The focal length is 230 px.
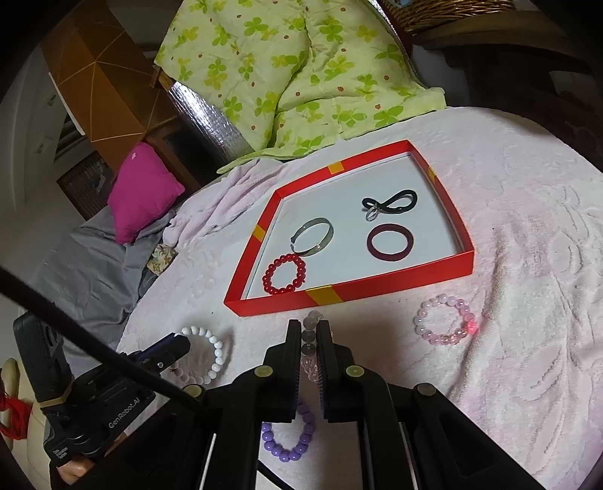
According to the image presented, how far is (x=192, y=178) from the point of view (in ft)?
3.041

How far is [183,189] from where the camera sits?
774mm

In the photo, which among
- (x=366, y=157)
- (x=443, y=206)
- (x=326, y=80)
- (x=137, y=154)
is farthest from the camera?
(x=137, y=154)

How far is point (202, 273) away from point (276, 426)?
0.346m

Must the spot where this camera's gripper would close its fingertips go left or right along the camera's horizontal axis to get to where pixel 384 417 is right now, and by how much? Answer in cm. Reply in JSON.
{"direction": "right", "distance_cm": 2.2}

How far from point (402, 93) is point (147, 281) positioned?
107.0 cm

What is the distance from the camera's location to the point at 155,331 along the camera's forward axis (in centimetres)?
40.0

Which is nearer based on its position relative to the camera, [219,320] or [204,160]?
[219,320]

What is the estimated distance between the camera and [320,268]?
260 millimetres

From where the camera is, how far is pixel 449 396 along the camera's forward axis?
116 mm

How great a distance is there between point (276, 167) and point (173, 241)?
430 millimetres

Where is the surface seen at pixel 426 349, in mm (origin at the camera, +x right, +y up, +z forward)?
(91, -63, 150)

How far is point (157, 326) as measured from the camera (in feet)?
1.332

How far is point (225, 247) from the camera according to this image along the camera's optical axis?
45.8 centimetres

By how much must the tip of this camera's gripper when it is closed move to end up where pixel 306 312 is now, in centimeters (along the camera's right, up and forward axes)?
(-0.1, -1.1, 10.6)

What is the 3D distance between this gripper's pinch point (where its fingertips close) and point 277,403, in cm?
6.3

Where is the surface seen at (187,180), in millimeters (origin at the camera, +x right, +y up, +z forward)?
(-536, 388, 902)

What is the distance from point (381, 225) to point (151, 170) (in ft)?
3.007

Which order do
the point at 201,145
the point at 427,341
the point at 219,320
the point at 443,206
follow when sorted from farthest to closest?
the point at 201,145 > the point at 219,320 > the point at 443,206 > the point at 427,341

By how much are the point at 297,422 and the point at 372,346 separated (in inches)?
3.52

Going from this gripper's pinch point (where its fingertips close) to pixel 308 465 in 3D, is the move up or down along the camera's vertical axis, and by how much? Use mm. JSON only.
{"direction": "down", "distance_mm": 118}

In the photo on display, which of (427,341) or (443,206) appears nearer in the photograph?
(427,341)

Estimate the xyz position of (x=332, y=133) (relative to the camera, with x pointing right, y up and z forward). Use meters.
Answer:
(0.080, 0.400, 0.614)

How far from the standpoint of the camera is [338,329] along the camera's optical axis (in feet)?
0.666

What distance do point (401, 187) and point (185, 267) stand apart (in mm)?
515

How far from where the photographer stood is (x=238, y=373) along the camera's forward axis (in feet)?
0.741

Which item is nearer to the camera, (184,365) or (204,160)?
(184,365)
